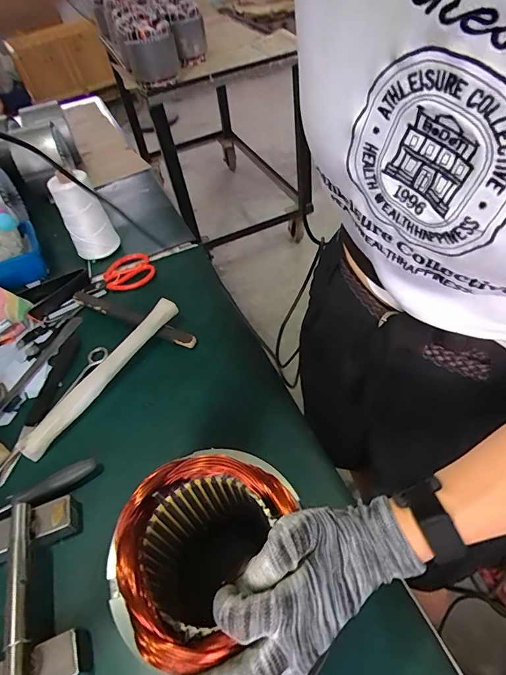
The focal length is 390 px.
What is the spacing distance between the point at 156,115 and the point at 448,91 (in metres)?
1.398

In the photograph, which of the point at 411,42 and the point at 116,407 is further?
the point at 116,407

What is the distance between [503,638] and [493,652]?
0.038 meters

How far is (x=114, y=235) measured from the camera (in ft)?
2.718

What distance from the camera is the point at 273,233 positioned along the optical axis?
1931 millimetres

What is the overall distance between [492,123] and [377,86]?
5.8 centimetres

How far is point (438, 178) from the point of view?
192 mm

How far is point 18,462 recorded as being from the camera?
51.8 centimetres

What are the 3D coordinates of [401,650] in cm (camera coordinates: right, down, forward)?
(13.5, 28.4, 35.6)

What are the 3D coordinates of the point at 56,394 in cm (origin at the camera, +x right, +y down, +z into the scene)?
(-29.7, 8.6, 59.4)

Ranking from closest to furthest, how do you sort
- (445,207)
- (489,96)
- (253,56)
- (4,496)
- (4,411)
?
(489,96) < (445,207) < (4,496) < (4,411) < (253,56)

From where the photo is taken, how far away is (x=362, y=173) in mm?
221

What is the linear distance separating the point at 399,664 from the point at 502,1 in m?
0.464

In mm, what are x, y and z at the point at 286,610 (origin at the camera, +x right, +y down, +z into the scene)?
(20, 163, 234)

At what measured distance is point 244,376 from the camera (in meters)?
0.589

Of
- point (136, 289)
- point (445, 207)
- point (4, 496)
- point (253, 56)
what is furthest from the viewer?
point (253, 56)

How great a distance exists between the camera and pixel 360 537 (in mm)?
278

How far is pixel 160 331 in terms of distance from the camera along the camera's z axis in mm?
624

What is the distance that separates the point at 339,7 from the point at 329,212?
1845 mm

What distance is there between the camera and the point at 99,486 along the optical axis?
0.498 meters

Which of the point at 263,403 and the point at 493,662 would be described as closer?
the point at 263,403

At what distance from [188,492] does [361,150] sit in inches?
11.26
